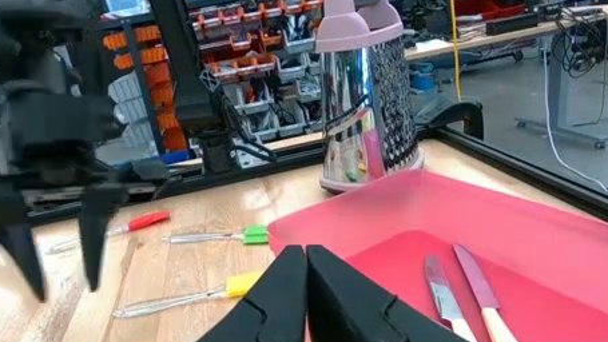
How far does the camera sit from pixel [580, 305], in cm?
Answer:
34.3 cm
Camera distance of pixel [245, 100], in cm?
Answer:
226.7 cm
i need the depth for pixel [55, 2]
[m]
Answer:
0.337 m
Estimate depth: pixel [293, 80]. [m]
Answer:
2.273 m
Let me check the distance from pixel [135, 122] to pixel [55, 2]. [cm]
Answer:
229.5 cm
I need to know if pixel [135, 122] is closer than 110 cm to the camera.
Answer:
no
